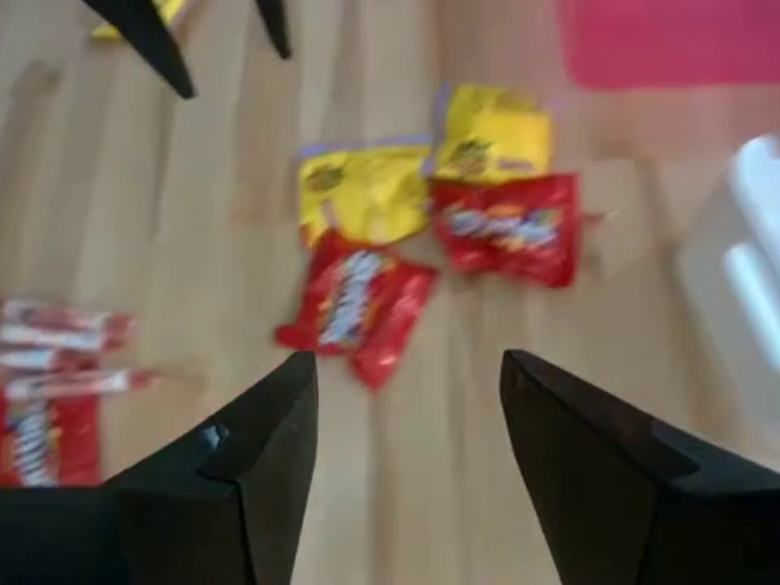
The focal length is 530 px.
(1) How far sideways must you move the gripper to be aligned with the red packet near <36, 437>?
Solution: Probably 7.5 inches to the left.
(2) fingertips to the red packet near <36, 437>, forward component along the approach axis only?
Solution: 5.4 inches more.
(3) Am I supposed to move up or down in my camera frame to point at the red packet near <36, 437>?
Solution: Shift down, then it points at the red packet near <36, 437>.
